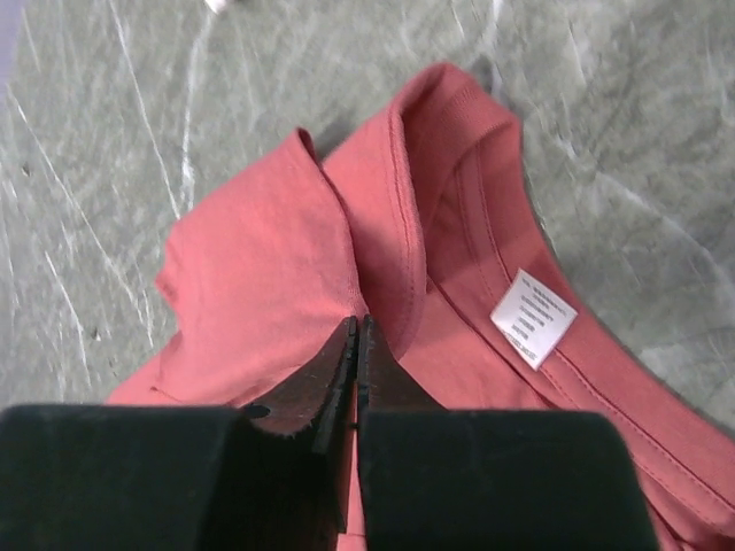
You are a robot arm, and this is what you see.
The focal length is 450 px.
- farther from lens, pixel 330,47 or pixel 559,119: pixel 330,47
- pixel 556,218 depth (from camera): 169 mm
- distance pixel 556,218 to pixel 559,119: 36 mm
